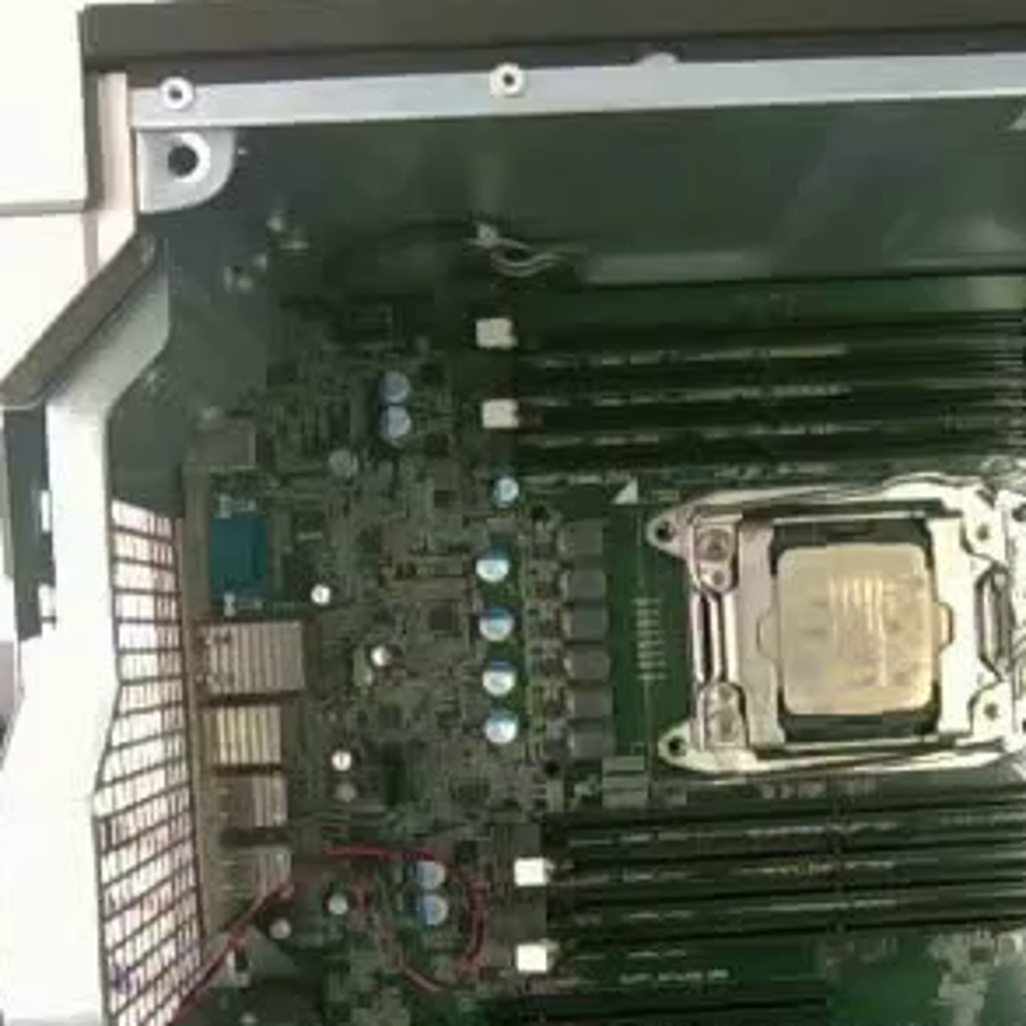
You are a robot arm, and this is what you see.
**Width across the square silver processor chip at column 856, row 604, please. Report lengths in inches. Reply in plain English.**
The square silver processor chip at column 856, row 604: about 1.6 in.

